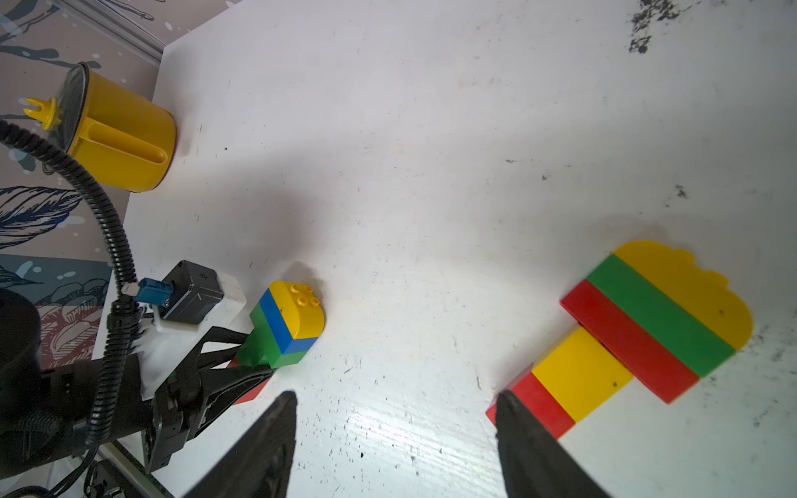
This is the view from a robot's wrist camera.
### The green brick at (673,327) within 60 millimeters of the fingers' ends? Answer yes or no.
No

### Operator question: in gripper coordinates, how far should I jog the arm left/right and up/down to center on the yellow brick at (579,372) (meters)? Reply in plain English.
To center the yellow brick at (579,372) on the tool axis, the gripper moves 0.101 meters right and 0.041 meters down.

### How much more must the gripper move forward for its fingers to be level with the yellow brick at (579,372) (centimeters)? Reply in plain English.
The forward offset of the yellow brick at (579,372) from the gripper's fingertips along the tool axis is 4.9 centimeters.

